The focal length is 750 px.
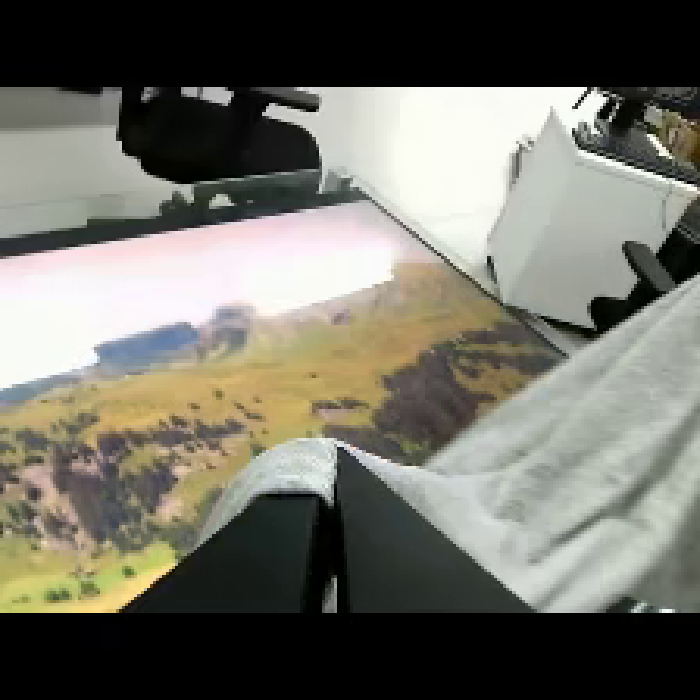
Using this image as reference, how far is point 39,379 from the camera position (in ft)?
2.79

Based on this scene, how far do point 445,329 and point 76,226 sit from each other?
22.59 inches

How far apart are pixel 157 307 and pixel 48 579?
41.9cm

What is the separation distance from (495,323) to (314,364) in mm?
369

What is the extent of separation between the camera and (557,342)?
1242 millimetres

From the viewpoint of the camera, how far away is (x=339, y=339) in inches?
42.40

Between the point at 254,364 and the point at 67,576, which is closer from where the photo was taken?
the point at 67,576

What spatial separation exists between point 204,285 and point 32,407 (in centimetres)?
33.6

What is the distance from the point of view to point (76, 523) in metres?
0.73

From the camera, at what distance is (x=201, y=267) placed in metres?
1.10

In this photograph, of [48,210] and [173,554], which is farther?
[48,210]

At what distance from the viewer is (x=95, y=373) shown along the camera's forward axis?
0.88 meters

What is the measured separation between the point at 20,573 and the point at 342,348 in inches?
20.91

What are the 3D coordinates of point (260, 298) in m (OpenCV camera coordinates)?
(-0.095, -0.092, 1.091)

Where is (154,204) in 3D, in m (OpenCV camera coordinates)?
(-0.268, -0.246, 1.171)

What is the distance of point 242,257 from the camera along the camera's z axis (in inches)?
45.15

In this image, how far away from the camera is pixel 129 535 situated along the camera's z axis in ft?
2.43

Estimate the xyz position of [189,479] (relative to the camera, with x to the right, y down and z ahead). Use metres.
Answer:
(-0.148, 0.127, 0.812)

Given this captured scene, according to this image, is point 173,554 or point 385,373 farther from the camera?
point 385,373

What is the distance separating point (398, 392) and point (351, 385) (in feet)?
0.22

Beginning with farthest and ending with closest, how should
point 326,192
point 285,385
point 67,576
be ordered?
point 326,192 > point 285,385 > point 67,576

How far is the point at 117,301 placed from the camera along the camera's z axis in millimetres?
984

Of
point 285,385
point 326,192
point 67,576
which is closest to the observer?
point 67,576
